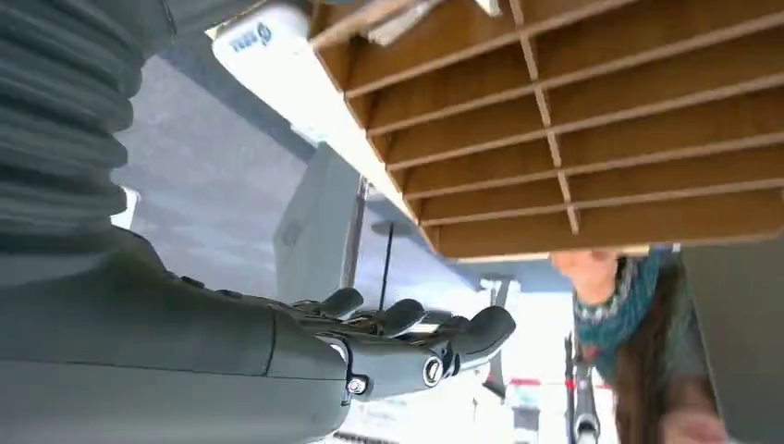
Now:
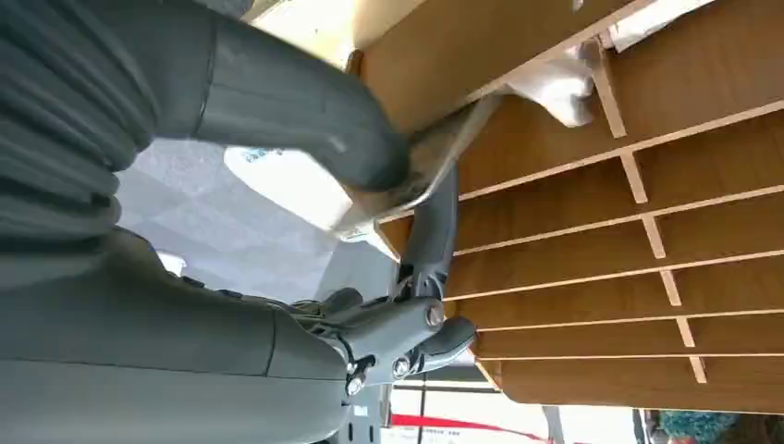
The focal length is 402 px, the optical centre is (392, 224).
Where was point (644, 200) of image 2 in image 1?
[537, 76]
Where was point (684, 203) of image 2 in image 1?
[559, 76]
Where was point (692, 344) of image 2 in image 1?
[569, 196]
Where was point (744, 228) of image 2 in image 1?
[600, 100]
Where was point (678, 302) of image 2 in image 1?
[559, 162]
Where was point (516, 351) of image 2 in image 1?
[447, 215]
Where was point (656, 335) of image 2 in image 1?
[547, 194]
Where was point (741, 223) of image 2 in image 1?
[599, 98]
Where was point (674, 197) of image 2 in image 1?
[554, 72]
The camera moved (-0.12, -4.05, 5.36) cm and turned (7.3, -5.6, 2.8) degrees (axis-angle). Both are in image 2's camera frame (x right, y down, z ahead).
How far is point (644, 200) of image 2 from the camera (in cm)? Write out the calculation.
Match in image 1: (537, 76)
Lens distortion: small
Corrected for the turn = (537, 76) rotated by (-7.3, 5.6, -2.8) degrees = (570, 120)
Shift in y = 120 − 200 = -80 px
Pixels from centre = 120 − 224 = -104 px
Depth = (focal length × move down − pixels from centre × move ahead) / shift = (402 × (-4.05) − (-104) × 5.36) / (-80) = (-1628.1 − (-557.44)) / (-80) = -1070.66 / (-80) = 13.4 cm
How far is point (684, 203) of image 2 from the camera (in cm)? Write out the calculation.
Match in image 1: (559, 76)
Lens distortion: small
Corrected for the turn = (559, 76) rotated by (-7.3, 5.6, -2.8) degrees = (593, 118)
Shift in x = 593 − 684 = -91 px
Pixels from centre = 593 − 392 = 201 px
Depth = (focal length × move right − pixels from centre × move ahead) / shift = (402 × (-0.12) − 201 × 5.36) / (-91) = (-48.24 − 1077.36) / (-91) = -1125.6 / (-91) = 12.4 cm
